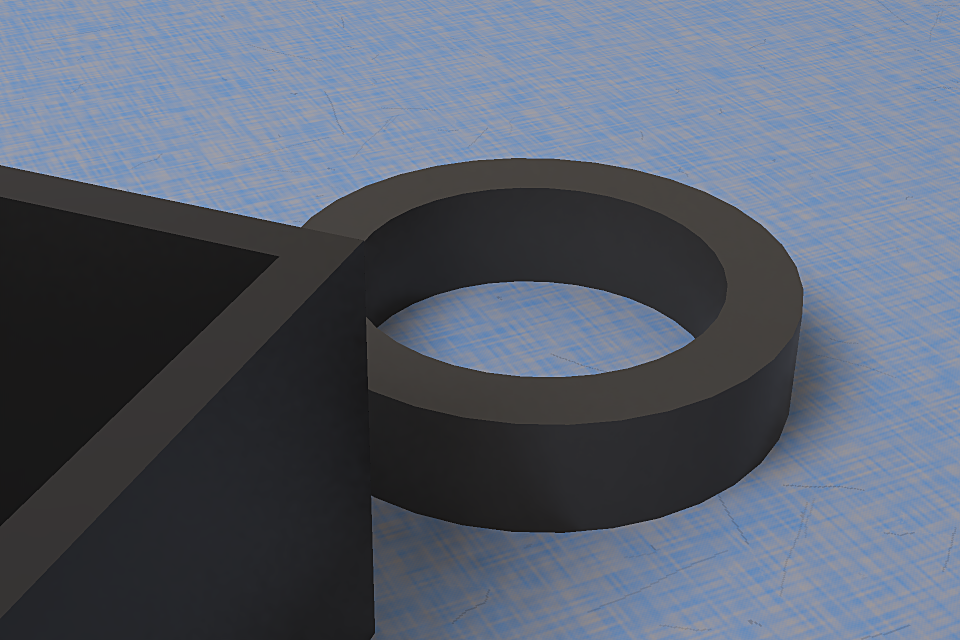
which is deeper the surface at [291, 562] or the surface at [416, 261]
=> surface at [416, 261]
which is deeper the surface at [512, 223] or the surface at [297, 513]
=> surface at [512, 223]
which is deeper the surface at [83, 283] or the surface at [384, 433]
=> surface at [384, 433]
